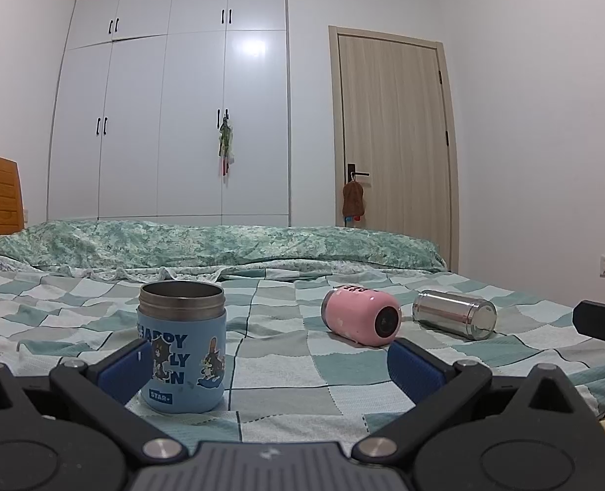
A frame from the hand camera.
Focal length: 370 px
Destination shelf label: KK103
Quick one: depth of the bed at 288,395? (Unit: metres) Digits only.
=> 0.342
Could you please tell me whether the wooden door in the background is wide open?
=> No, it is closed.
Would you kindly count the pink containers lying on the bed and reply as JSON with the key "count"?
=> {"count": 1}
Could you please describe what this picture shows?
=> A robot gripper faces a bed with a checked cover, on which a blue container stands upright while a pink one and a shiny silver one lie on their sides, with white cupboards and a wooden door behind.
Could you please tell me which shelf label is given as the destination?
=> The destination shelf label is KK103.
